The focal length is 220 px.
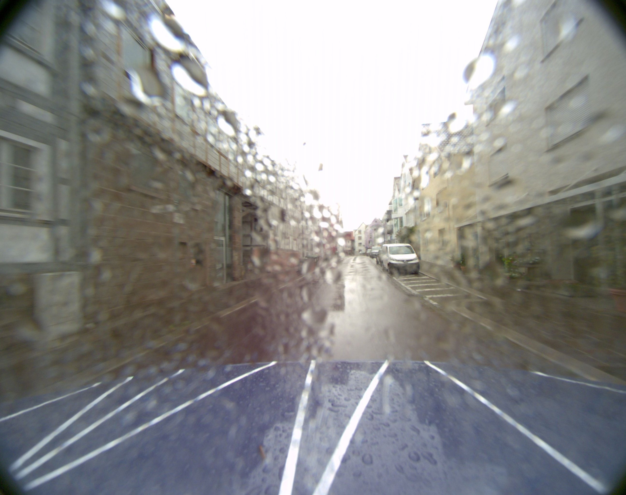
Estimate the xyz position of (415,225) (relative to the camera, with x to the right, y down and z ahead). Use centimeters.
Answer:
(1383, -327, 3006)

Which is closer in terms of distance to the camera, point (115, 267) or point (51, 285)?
point (51, 285)

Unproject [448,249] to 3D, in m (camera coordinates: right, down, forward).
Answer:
(9.28, 0.00, 15.22)

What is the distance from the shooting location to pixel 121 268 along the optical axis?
5.14 m

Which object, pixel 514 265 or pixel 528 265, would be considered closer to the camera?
pixel 528 265

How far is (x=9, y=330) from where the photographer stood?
335 cm

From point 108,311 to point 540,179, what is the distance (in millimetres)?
12473

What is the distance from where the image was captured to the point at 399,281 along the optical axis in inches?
451

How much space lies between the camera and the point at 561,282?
259 inches

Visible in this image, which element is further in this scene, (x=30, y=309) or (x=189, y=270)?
(x=189, y=270)

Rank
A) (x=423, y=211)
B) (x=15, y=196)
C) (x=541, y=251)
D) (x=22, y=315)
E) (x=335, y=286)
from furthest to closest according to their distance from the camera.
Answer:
(x=423, y=211)
(x=335, y=286)
(x=541, y=251)
(x=15, y=196)
(x=22, y=315)

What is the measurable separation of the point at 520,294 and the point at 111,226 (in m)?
11.6

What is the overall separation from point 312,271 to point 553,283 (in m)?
12.0

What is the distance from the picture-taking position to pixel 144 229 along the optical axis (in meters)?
5.78

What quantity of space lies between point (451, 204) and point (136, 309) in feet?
55.1

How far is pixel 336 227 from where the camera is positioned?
53630 millimetres

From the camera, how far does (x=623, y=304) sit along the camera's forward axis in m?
4.26

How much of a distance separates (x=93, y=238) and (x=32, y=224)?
0.96 metres

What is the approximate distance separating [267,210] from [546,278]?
1333 cm

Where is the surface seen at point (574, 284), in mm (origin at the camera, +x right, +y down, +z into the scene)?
(7670, 1027, 6481)

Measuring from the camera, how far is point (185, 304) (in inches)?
274

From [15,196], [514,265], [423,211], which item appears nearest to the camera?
[15,196]

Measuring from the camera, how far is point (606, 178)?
5148 millimetres
